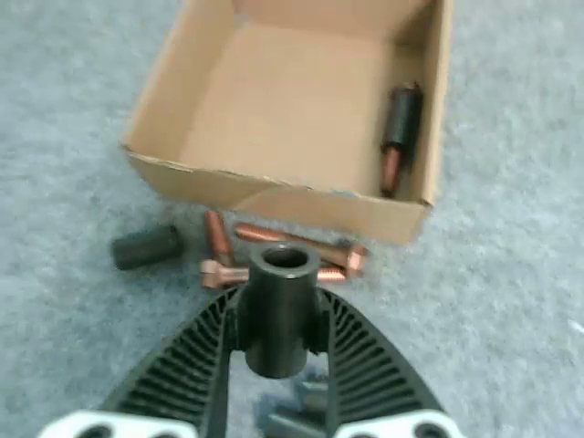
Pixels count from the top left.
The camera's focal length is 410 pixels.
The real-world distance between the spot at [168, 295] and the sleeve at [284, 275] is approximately 0.144 meters.
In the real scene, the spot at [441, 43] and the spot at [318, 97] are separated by 0.084 meters, point to point.
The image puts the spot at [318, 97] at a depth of 0.279 meters.
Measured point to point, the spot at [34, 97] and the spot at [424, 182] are 0.275 meters apart.
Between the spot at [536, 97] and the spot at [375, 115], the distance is 0.107 meters.
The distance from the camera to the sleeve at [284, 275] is 0.103 meters.
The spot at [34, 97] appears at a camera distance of 0.291 meters.
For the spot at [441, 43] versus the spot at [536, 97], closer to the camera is the spot at [441, 43].
